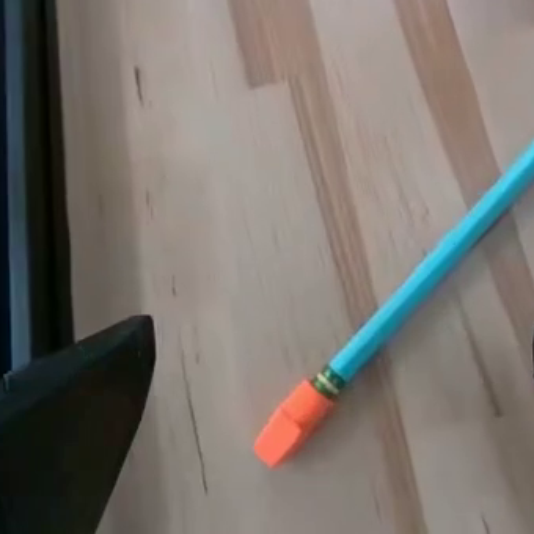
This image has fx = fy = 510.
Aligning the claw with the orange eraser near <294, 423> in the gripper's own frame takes 1.4 centimeters left and 3.4 centimeters down.
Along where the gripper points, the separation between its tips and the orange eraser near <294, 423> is 1.8 centimeters.
